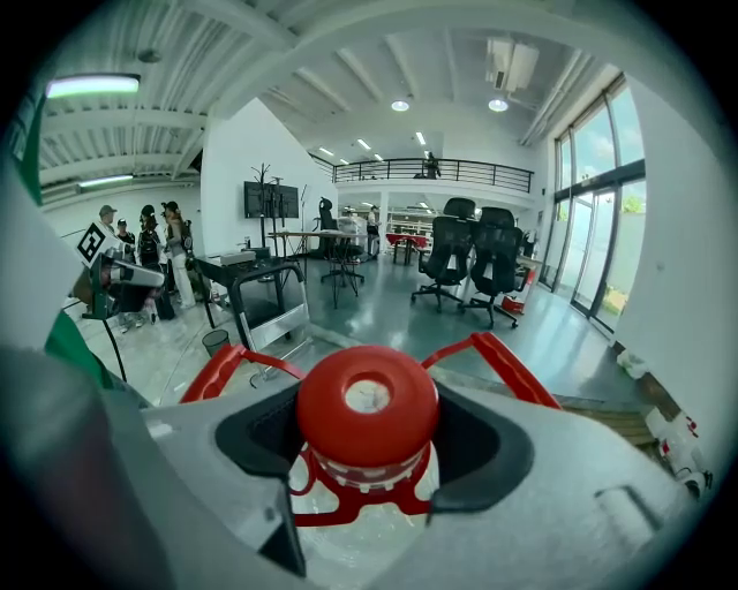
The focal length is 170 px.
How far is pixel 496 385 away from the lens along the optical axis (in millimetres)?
922

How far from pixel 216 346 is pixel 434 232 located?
2.22 meters

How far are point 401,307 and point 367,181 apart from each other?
5971 millimetres

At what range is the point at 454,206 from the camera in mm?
1449

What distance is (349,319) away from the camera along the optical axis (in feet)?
5.19

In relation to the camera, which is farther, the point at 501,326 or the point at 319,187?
the point at 319,187

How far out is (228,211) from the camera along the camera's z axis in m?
2.37

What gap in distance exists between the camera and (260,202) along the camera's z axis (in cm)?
271.7

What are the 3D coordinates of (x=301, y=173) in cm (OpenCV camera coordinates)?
(-164.9, -300.8, 346.9)

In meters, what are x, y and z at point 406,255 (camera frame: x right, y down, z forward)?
(0.885, -1.080, 4.162)

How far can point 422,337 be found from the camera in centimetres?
138.7

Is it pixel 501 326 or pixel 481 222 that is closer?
pixel 481 222

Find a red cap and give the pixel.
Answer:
(367, 400)

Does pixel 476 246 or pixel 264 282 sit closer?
pixel 476 246

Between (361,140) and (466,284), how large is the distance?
7336 millimetres

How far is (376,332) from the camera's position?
4.668ft

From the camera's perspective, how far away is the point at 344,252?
236.9 centimetres

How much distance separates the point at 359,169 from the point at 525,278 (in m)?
7.04
